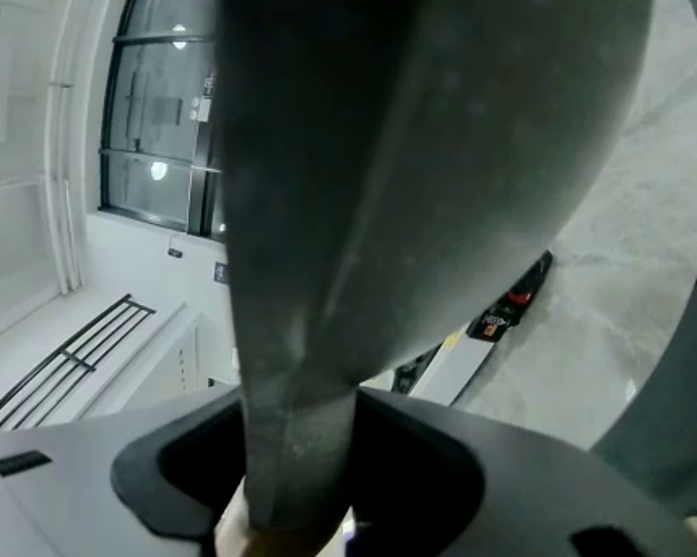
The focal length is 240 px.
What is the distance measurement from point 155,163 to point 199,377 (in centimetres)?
347.4

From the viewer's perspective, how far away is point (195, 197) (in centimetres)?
260.6

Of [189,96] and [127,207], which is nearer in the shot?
[189,96]

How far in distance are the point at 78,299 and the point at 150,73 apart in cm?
345.6

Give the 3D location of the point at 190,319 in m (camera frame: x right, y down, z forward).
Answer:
(-2.163, 0.592, 2.937)

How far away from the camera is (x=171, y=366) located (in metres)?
2.686

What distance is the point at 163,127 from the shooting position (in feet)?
7.433

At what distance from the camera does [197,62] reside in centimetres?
196.6

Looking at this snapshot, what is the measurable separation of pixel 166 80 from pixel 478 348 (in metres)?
3.899

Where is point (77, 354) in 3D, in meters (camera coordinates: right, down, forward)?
(-3.127, 0.970, 1.754)

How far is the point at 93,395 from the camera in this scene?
1495 millimetres

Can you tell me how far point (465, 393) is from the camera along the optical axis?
1.249 ft

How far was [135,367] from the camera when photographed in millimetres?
2041

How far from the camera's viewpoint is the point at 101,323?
2.236m

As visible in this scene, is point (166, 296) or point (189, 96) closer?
point (189, 96)

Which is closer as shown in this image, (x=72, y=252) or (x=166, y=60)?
(x=166, y=60)

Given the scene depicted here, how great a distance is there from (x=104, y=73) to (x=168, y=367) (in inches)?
165.77

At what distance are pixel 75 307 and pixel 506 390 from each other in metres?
4.482

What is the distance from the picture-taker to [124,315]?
8.255 feet

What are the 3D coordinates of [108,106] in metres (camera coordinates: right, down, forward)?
(-3.205, -2.453, 1.931)

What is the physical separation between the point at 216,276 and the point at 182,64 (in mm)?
2809
